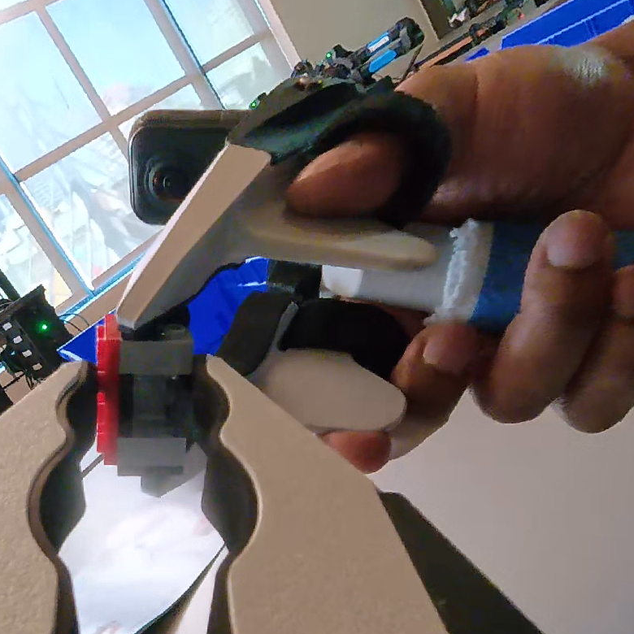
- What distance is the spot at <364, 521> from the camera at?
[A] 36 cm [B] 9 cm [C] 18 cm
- B
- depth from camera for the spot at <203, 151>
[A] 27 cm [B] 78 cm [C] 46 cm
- A
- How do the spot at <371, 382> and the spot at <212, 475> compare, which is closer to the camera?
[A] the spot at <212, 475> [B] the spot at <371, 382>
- A
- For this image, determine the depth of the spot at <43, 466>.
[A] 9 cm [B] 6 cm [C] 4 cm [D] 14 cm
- A
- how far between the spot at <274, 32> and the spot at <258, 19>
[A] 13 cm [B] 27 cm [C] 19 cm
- A
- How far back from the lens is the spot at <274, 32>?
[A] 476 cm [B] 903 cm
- A
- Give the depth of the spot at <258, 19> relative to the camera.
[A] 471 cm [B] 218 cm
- A
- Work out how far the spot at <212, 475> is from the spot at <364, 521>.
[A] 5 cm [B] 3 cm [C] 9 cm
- B
